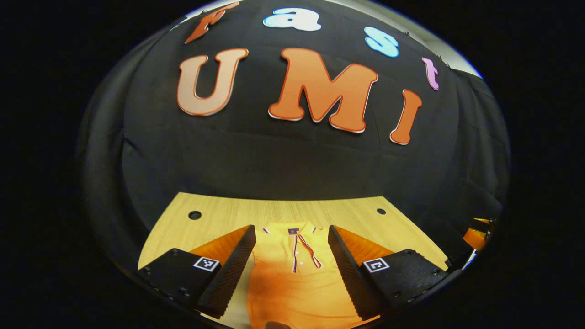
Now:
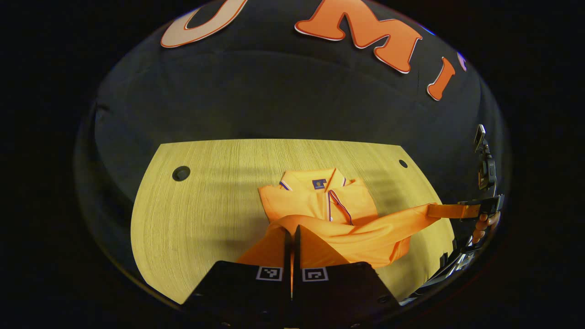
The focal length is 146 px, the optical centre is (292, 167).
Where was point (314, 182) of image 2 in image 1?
[289, 230]
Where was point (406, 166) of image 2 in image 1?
[384, 213]
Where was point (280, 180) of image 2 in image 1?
[263, 227]
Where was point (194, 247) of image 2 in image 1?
hidden
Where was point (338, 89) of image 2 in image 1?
[308, 160]
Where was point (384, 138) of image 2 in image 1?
[359, 192]
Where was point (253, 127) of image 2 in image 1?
[249, 189]
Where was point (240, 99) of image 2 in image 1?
[239, 170]
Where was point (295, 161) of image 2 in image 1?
[278, 217]
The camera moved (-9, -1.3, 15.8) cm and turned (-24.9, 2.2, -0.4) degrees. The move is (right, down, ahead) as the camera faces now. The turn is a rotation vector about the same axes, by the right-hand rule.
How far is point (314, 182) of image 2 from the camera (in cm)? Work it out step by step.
Match in image 1: (289, 230)
Lens distortion: too large to triangulate
Depth: about 38.3 cm
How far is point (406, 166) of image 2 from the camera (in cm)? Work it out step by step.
Match in image 1: (384, 213)
Lens distortion: too large to triangulate
Depth: about 54.3 cm
